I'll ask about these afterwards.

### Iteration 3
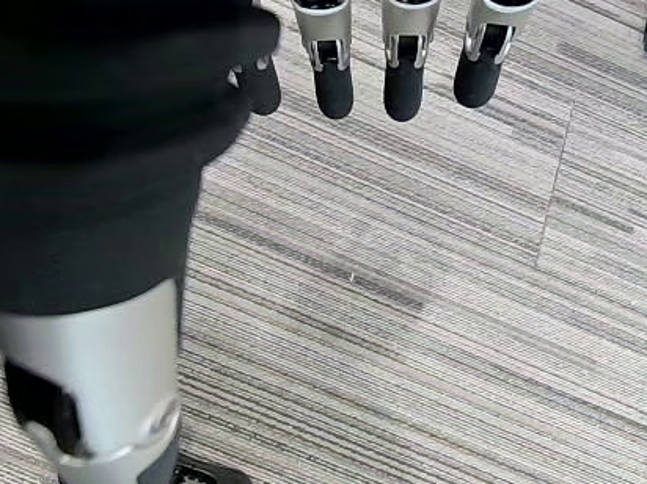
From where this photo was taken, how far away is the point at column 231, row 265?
60.3 centimeters

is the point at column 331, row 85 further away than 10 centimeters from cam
yes


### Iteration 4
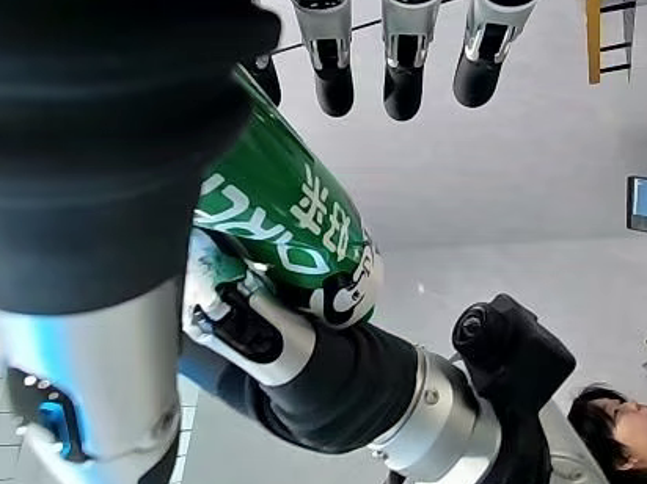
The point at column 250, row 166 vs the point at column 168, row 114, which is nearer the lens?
the point at column 168, row 114

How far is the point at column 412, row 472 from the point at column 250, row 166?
18.4 centimeters

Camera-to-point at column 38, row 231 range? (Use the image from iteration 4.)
6.6 centimeters


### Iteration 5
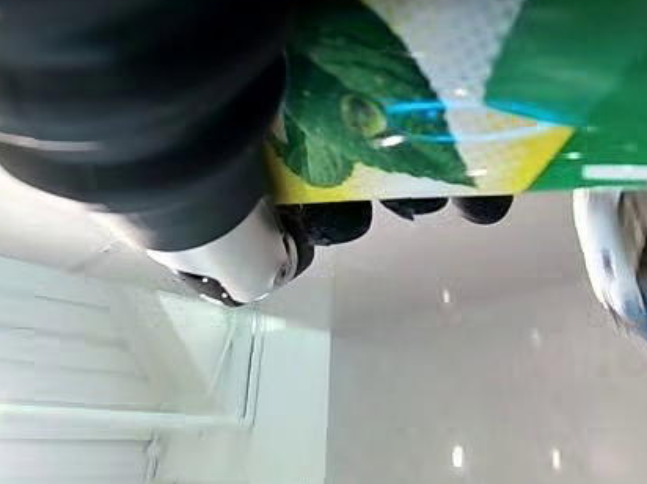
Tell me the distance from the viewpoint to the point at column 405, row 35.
7.4 centimeters

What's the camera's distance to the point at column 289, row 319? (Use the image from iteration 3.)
58.9 centimeters

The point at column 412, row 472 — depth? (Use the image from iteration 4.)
24.8 centimeters

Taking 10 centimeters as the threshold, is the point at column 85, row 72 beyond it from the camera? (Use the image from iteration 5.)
no

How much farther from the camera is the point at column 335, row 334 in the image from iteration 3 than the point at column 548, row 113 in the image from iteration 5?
52.1 centimeters

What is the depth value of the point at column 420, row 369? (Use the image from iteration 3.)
58.4 centimeters

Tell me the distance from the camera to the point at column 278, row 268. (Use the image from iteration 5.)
11.0 centimeters

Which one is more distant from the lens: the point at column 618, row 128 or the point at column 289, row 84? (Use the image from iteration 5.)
the point at column 289, row 84

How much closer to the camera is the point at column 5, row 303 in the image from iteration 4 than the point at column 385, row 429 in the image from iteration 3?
48.8 centimeters

